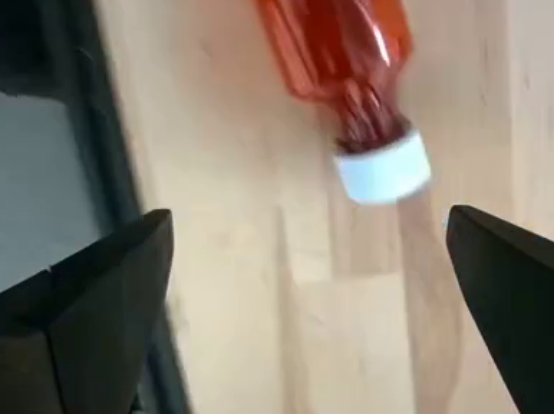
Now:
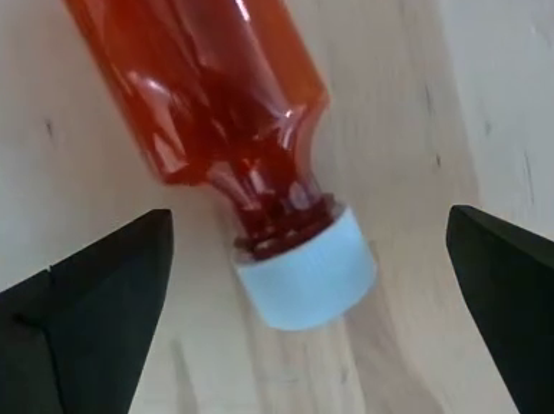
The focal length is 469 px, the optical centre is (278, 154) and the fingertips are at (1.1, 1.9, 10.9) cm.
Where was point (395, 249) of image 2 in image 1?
[443, 159]
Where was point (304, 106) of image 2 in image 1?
[398, 58]
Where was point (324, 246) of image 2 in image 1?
[396, 154]
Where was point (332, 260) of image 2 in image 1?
[400, 162]
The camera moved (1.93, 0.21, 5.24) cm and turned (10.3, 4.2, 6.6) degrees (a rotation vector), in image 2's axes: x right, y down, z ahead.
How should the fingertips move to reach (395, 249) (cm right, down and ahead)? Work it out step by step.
Match in image 1: (443, 159)
Lens distortion: small, but the shift is too small to rely on once the turn is undone
Depth by eye: about 12.8 cm
Right of the camera = (x - centre x) * depth / focal length = (395 - 278) * 12.8 / 469 = 3.2 cm
Down from the camera = (y - centre y) * depth / focal length = (249 - 154) * 12.8 / 469 = 2.6 cm
From the fingertips = (right, down, depth) - fingertips = (3.2, 2.6, 12.8) - (1.1, 1.9, 10.9) = (2.1, 0.7, 1.9) cm
Would the fingertips close on that exact spot? maybe
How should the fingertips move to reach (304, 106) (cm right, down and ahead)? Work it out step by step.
Match in image 1: (398, 58)
Lens distortion: small
Without the rotation = (398, 58) rotated by (-10.3, -4.2, -6.6) degrees = (353, 134)
Shift in x = 353 - 304 = 49 px
Pixels from centre = 353 - 278 = 75 px
Depth = (focal length * move right - pixels from centre * move ahead) / shift = (469 * 1.93 - 75 * 5.24) / 49 = (905.17 - 393) / 49 = 512.17 / 49 = 10.5 cm
Right of the camera = (x - centre x) * depth / focal length = (304 - 278) * 10.5 / 469 = 0.6 cm
Down from the camera = (y - centre y) * depth / focal length = (106 - 154) * 10.5 / 469 = -1.1 cm
From the fingertips = (right, down, depth) - fingertips = (0.6, -1.1, 10.5) - (1.1, 1.9, 10.9) = (-0.5, -3.0, -0.4) cm
Would the fingertips close on that exact spot? no
